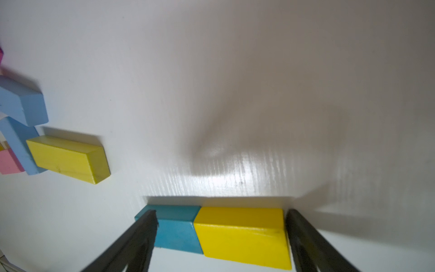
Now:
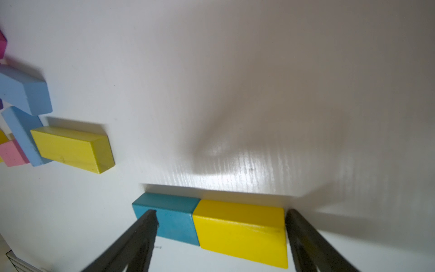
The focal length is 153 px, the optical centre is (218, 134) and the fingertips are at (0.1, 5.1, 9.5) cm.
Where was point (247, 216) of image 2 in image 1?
[246, 219]
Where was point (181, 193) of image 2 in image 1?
[182, 203]
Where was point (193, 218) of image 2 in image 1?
[194, 226]
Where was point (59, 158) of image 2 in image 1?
[55, 168]
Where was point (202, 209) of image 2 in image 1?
[203, 216]
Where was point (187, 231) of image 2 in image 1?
[189, 240]
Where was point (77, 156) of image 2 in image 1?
[73, 166]
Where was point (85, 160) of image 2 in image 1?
[80, 171]
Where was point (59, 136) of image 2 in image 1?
[54, 147]
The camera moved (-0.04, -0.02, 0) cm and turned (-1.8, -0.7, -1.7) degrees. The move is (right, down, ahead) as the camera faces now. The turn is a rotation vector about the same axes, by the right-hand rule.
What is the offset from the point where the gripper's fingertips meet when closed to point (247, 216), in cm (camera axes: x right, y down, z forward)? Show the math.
Same point in image 1: (246, 219)
Lens distortion: small
With the camera's turn undone = (246, 219) rotated by (1.8, 0.7, 1.7) degrees = (245, 214)
Shift in x = 245 − 247 = -2 px, too small to triangulate
Depth by eye ≈ 9.3 cm
Right of the camera ≈ 1.8 cm
Down from the camera ≈ 4.6 cm
From the fingertips = (right, down, depth) − fingertips = (1.8, 4.6, 9.3) − (0.1, 5.1, 9.5) = (1.7, -0.5, -0.2) cm
Between the fingers? yes
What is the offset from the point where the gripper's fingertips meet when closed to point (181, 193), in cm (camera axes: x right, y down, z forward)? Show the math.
Same point in image 1: (182, 203)
Lens distortion: small
With the camera's turn undone = (182, 203) rotated by (1.8, 0.7, 1.7) degrees = (183, 196)
Shift in y = 196 − 193 = 3 px, too small to triangulate
Depth by eye ≈ 11.9 cm
Right of the camera ≈ -2.9 cm
Down from the camera ≈ 4.3 cm
From the fingertips = (right, down, depth) − fingertips = (-2.9, 4.3, 11.9) − (0.1, 5.1, 9.5) = (-3.0, -0.8, 2.4) cm
Between the fingers? no
